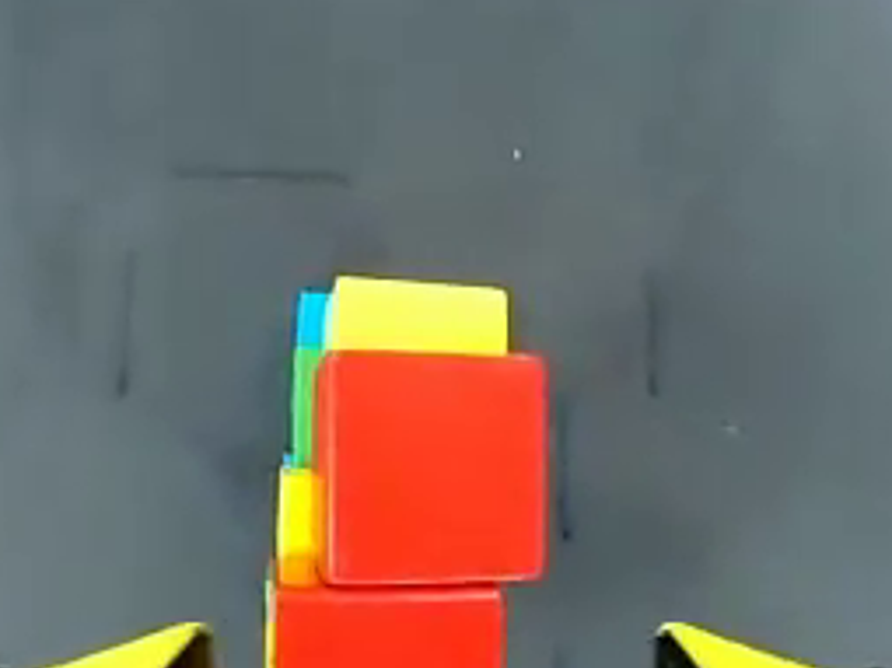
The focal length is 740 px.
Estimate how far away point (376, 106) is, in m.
0.220
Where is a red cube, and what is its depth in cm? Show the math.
Position in the image: (425, 435)
Endpoints: (428, 353), (434, 580)
Apparent size = sqrt((434 - 428)^2 + (580 - 353)^2) = 227 px
Physical size: about 3.0 cm
Distance from the camera = focal length * physical size / apparent size = 740 * 3.0 / 227 = 9.8 cm
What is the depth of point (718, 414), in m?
0.238
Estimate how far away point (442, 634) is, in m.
0.094
